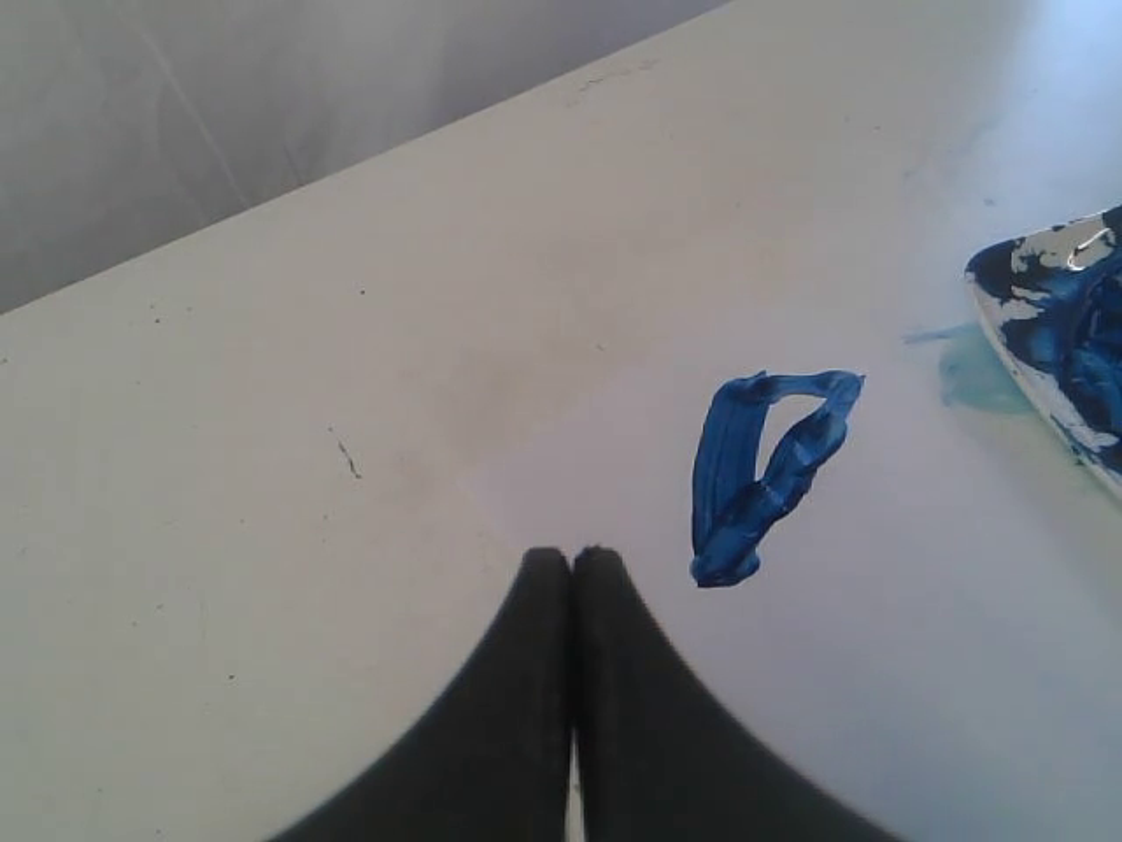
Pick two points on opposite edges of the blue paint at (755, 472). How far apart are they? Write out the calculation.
Physical size ≈ 5.3 cm
Edges: (698, 453), (807, 490)
Size in the image = √((807 − 698)² + (490 − 453)²) = 115 px
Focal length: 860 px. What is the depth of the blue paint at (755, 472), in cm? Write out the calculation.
Depth = focal length × physical size ÷ size in the image = 860 × 5.3 ÷ 115 = 39.6 cm
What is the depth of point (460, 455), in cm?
44.5
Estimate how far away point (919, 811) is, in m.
0.30
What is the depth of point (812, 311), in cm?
47.3
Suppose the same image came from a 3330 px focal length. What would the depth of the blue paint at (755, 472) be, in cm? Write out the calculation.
Depth = focal length × physical size ÷ size in the image = 3330 × 5.3 ÷ 115 = 153.5 cm
